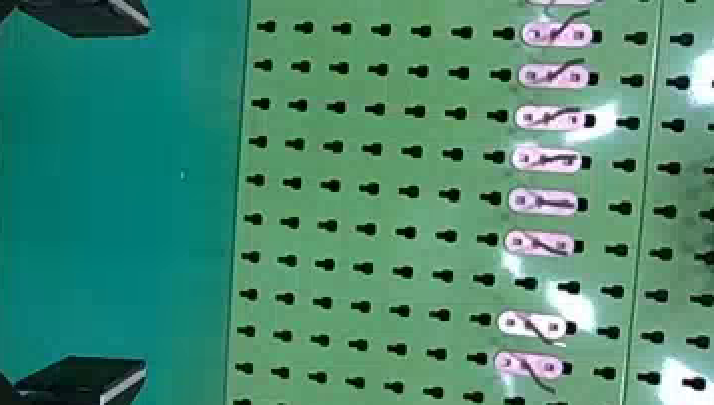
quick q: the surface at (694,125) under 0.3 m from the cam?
no
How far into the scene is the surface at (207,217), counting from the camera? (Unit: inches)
The camera is 23.6 in from the surface at (207,217).
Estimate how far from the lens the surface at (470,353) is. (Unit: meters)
Approximately 0.658 m.
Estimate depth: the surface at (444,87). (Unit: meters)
Roughly 0.649 m from the viewpoint.
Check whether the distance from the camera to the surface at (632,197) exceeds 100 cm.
no
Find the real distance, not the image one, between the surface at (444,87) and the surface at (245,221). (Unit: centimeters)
Around 37.3 cm, point to point.
